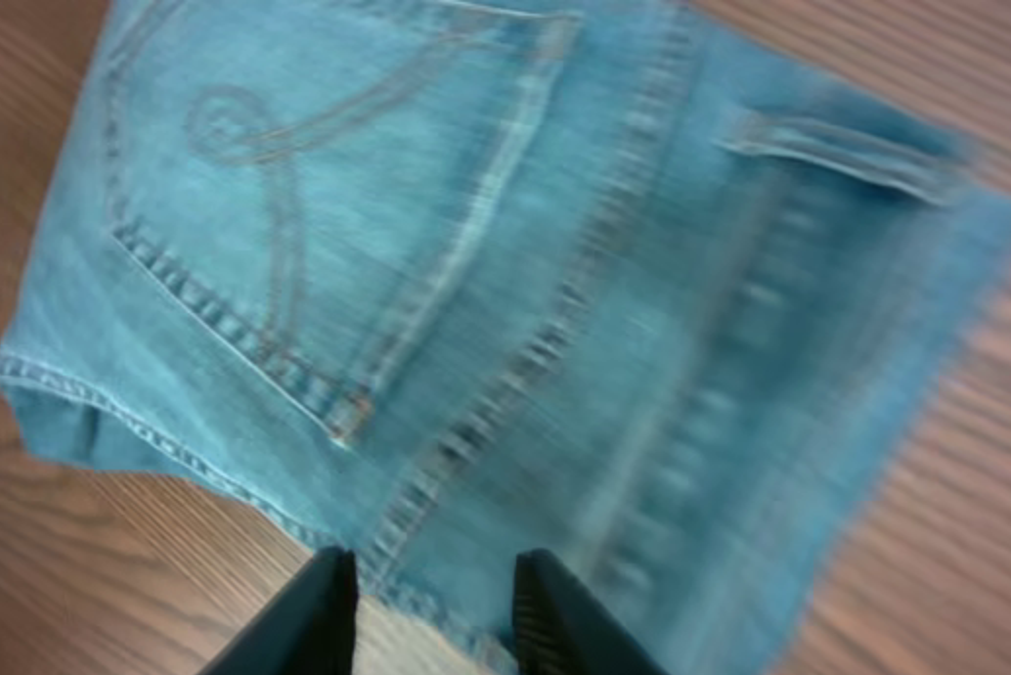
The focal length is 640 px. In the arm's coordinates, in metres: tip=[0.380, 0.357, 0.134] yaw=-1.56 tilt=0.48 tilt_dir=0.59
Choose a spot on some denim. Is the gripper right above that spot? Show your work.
Denim: pixel (509, 276)
Going straight down, the gripper lands at: (522, 461)
Error right in the picture ≈ -0.005 m
Error up in the picture ≈ 0.054 m
Picture right, in the arm's axes = (cos(yaw), sin(yaw)) = (cos(-1.56), sin(-1.56)) = (0.011, -1.000)
Picture up, in the arm's axes = (-sin(yaw), cos(yaw)) = (1.000, 0.011)
Move = error right × picture right + error up × picture up = -0.005 × (0.011, -1.000) + 0.054 × (1.000, 0.011) = (0.054, 0.006) m
New position = tip + move = (0.380, 0.357) + (0.054, 0.006) = (0.434, 0.363) m
Length of the move = √(0.054² + 0.006²) = 0.054 m
Lined up (within 0.02 m)? 0.054 ≥ 0.02, so no
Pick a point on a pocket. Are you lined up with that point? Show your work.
Pocket: pixel (323, 120)
Going straight down, the gripper lands at: (522, 461)
Error right in the picture ≈ -0.066 m
Error up in the picture ≈ 0.106 m
Picture right, in the arm's axes = (cos(yaw), sin(yaw)) = (cos(-1.56), sin(-1.56)) = (0.011, -1.000)
Picture up, in the arm's axes = (-sin(yaw), cos(yaw)) = (1.000, 0.011)
Move = error right × picture right + error up × picture up = -0.066 × (0.011, -1.000) + 0.106 × (1.000, 0.011) = (0.105, 0.067) m
New position = tip + move = (0.380, 0.357) + (0.105, 0.067) = (0.485, 0.424) m
Length of the move = √(0.105² + 0.067²) = 0.125 m
Lined up (within 0.02 m)? 0.125 ≥ 0.02, so no
